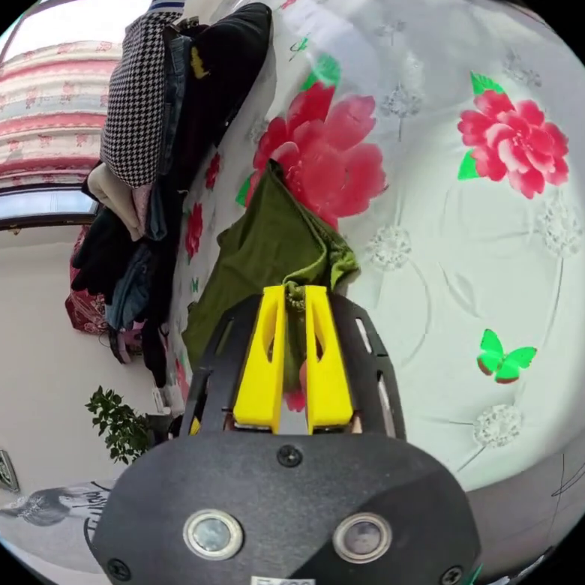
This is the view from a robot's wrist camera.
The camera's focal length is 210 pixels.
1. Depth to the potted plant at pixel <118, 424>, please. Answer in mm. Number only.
709
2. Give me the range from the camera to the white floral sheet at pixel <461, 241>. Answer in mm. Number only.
106
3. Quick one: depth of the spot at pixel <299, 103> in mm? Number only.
200
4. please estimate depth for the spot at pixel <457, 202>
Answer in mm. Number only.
105
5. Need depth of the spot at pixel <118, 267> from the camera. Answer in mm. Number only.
611
